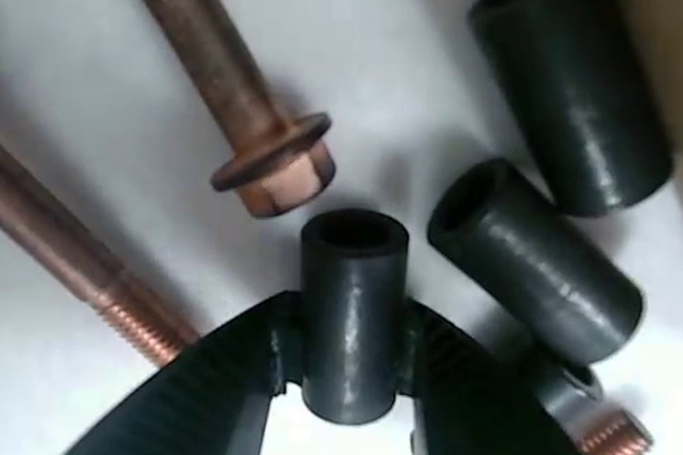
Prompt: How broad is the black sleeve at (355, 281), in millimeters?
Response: 17

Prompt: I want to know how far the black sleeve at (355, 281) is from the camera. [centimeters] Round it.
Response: 10

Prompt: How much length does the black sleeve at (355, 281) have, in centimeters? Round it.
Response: 4

